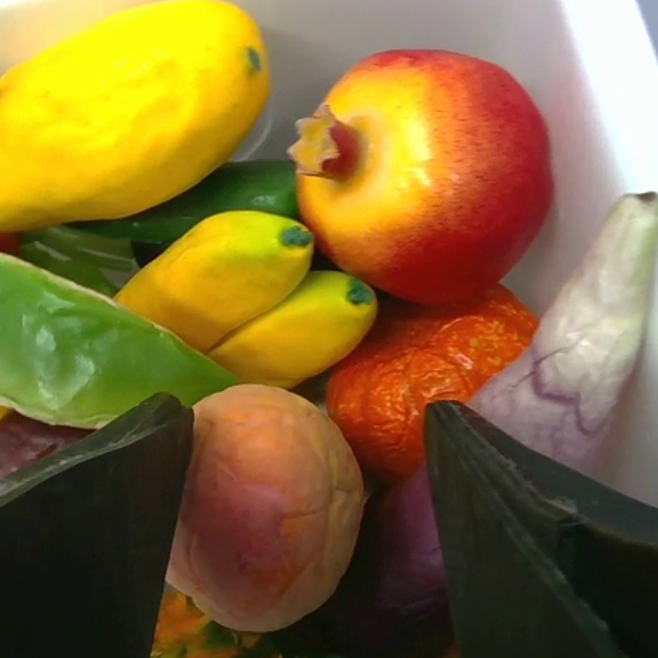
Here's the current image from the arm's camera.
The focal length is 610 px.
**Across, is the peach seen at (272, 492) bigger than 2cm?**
yes

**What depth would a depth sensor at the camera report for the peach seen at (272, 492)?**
13.6cm

